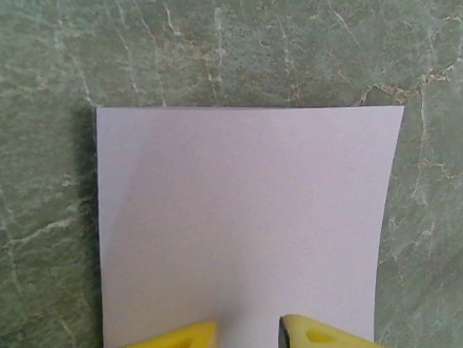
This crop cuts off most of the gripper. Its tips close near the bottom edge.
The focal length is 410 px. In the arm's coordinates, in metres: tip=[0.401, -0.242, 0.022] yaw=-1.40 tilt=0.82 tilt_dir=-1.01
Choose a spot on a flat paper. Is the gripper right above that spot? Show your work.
Flat paper: pixel (246, 215)
Where the gripper would land: (229, 329)
Offset right in the picture: about 0.006 m
Offset up in the picture: about 0.027 m
Picture right, in the arm's axes = (cos(yaw), sin(yaw)) = (cos(-1.40), sin(-1.40)) = (0.170, -0.985)
Picture up, in the arm's axes = (-sin(yaw), cos(yaw)) = (0.985, 0.170)
Move = offset right * picture right + offset up * picture up = 0.006 * (0.170, -0.985) + 0.027 * (0.985, 0.170) = (0.028, -0.001) m
New position = tip + move = (0.401, -0.242) + (0.028, -0.001) = (0.429, -0.243) m
Distance to move = sqrt(0.028^2 + (-0.001)^2) = 0.028 m
Lined up (within 0.02 m)? 0.028 >= 0.02, so no
